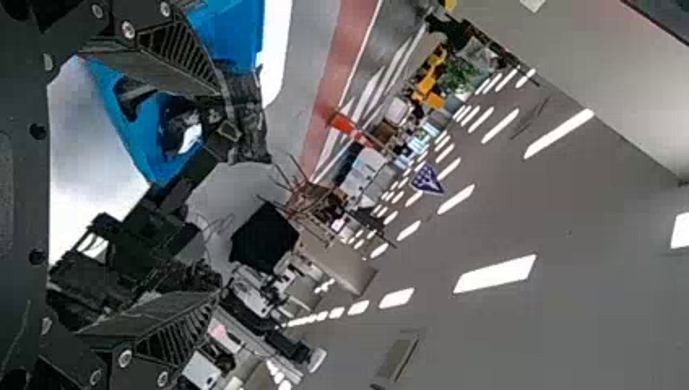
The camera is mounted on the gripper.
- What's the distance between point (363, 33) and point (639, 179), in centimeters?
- roughly 285 cm
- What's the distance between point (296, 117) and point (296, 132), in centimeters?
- roughly 37 cm
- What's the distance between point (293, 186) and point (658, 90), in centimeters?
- roughly 442 cm
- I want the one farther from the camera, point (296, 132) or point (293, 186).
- point (293, 186)
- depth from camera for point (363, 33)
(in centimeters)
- roughly 378 cm
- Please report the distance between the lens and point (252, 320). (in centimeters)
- roughly 241 cm
